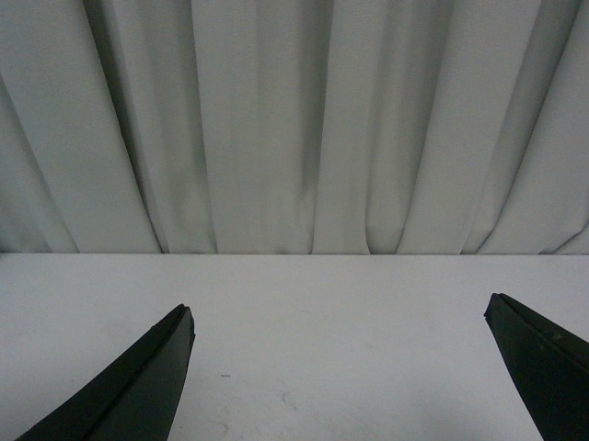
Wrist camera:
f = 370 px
The camera is separated from point [311, 148] by 46.6 centimeters.
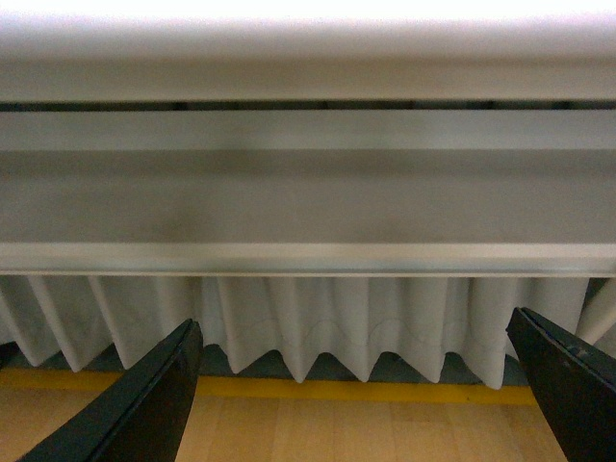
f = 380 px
The camera is separated from point [26, 312] by 82.5 centimeters.
